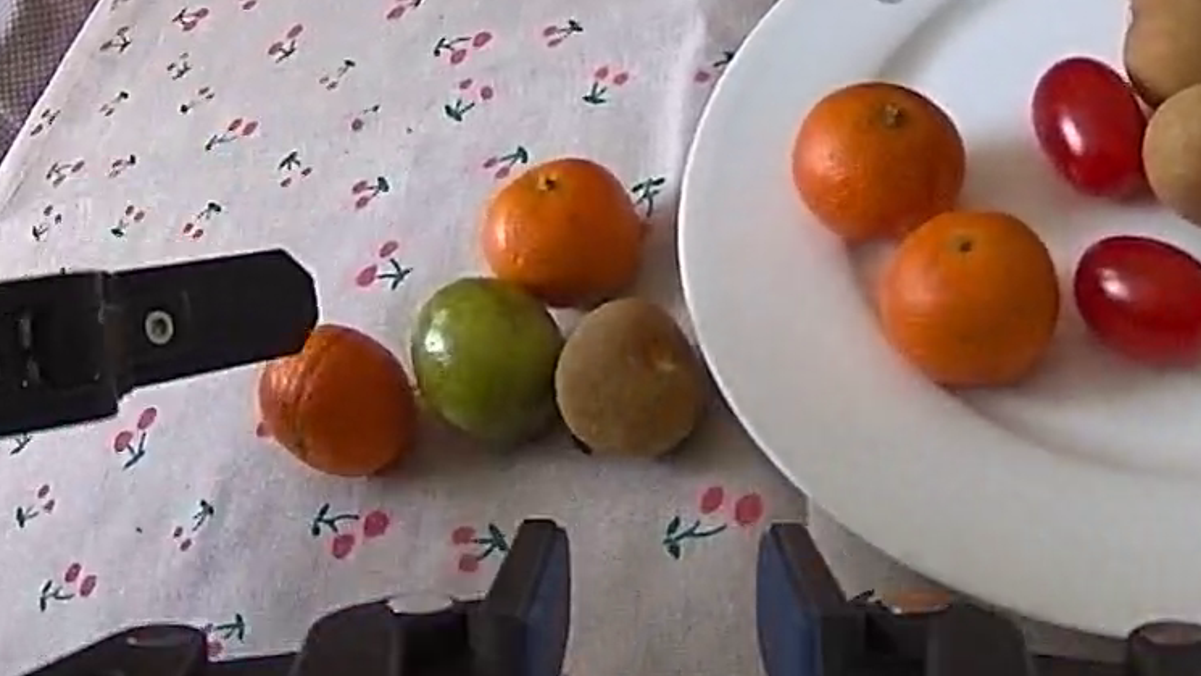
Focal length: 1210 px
How wide does the brown kiwi at 626,367 measure?
A. 2.6 centimetres
B. 1.2 centimetres
A.
camera to the brown kiwi at 626,367 distance pls
A. 35.4 centimetres
B. 21.1 centimetres
B.
